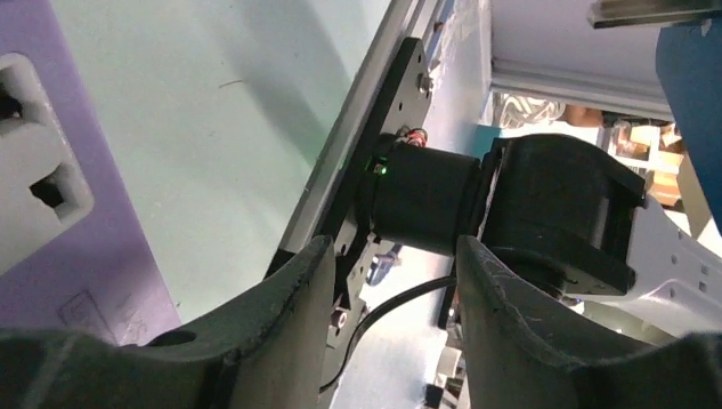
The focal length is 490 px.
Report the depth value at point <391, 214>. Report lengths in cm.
29 centimetres
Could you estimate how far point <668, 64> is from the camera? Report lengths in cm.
9 centimetres
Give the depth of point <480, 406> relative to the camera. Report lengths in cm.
11 centimetres
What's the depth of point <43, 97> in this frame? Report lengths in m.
0.09 metres
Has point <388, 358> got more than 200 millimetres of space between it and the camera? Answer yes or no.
yes
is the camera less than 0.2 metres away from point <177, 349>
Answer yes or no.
yes
